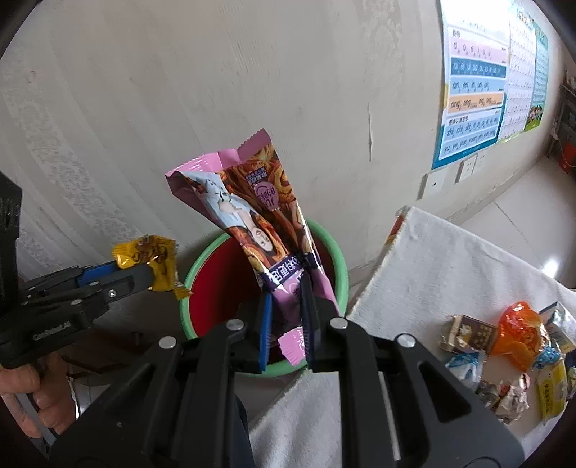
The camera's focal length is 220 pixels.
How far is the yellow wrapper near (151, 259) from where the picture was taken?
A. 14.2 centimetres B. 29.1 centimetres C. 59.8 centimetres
A.
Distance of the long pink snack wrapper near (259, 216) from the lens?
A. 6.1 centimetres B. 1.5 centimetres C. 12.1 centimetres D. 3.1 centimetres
C.
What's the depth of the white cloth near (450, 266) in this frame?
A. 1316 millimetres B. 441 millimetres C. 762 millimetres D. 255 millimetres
D.
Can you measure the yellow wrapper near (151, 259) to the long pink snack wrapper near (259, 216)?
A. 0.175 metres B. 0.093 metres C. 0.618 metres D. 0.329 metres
B.
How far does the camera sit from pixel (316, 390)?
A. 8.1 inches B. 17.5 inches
A.
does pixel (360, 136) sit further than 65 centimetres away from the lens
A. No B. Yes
A.
